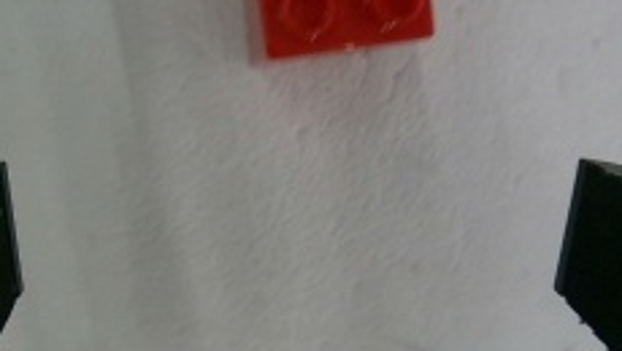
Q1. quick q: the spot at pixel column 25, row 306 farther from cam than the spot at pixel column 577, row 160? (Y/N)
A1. N

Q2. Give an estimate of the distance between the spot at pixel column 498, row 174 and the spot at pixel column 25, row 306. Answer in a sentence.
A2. distance from the spot at pixel column 498, row 174 to the spot at pixel column 25, row 306 is roughly 12.7 centimeters

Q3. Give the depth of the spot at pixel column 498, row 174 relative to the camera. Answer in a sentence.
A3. From the lens, the spot at pixel column 498, row 174 is about 16.2 centimeters away.

